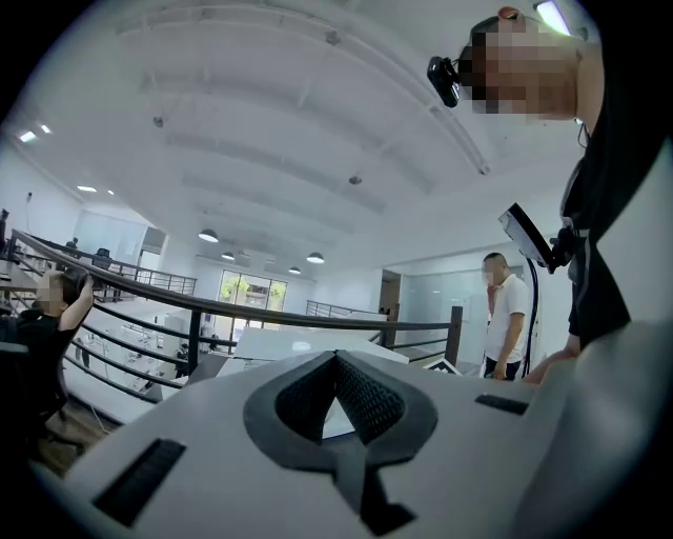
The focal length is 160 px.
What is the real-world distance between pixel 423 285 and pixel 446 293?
0.809 metres

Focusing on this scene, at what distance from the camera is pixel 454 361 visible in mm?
2074

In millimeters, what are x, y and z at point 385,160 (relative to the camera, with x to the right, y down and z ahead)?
(886, -1995, 2442)

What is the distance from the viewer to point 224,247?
5.994 metres

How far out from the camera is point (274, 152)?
8.864 ft

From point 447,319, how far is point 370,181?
425.9 centimetres

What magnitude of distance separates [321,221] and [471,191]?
13.129ft

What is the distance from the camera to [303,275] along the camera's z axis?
7431mm

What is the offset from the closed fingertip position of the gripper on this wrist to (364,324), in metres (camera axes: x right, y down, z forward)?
(0.237, 0.399, 1.206)

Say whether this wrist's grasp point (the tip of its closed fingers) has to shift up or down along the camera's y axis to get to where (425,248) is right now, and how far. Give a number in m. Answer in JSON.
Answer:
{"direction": "up", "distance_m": 0.532}

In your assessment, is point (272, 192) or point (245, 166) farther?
point (272, 192)

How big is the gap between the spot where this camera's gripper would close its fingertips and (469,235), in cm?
326.4

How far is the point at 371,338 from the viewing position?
3.245m

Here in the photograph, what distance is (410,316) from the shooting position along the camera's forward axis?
5.013 metres

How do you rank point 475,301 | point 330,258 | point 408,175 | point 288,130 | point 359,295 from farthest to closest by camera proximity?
1. point 330,258
2. point 359,295
3. point 475,301
4. point 408,175
5. point 288,130

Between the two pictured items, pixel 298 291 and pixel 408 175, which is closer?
pixel 408 175

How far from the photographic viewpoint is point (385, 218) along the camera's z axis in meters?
4.150

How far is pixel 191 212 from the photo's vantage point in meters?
4.336

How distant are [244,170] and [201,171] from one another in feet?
4.075

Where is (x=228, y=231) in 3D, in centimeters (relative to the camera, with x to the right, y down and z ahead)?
(-417.8, -160.3, 544.9)

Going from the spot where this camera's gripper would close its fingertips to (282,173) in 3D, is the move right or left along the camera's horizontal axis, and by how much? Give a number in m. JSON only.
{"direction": "left", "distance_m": 1.241}

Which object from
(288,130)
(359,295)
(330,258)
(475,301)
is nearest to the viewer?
(288,130)

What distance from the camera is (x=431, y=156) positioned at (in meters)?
2.215

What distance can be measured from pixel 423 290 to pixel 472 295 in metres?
1.544

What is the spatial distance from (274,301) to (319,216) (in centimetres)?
428.7

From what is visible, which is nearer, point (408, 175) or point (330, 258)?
point (408, 175)

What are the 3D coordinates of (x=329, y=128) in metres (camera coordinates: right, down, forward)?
(-0.096, -2.246, 2.004)
